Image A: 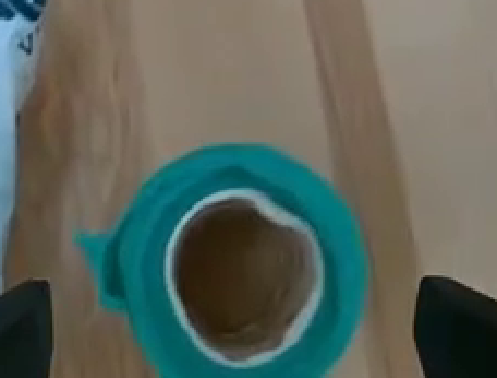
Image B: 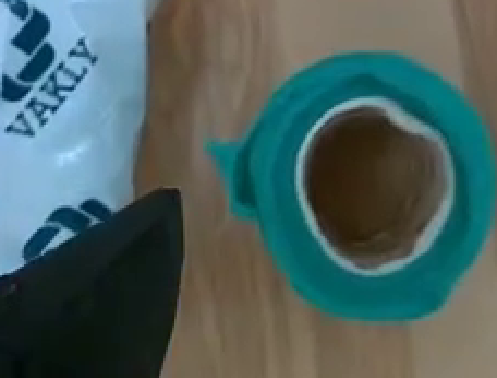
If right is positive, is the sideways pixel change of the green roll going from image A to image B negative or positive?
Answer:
positive
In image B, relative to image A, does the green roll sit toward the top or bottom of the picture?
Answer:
top
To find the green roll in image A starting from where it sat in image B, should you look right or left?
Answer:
left
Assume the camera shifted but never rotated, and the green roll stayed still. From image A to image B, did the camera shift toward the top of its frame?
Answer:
no
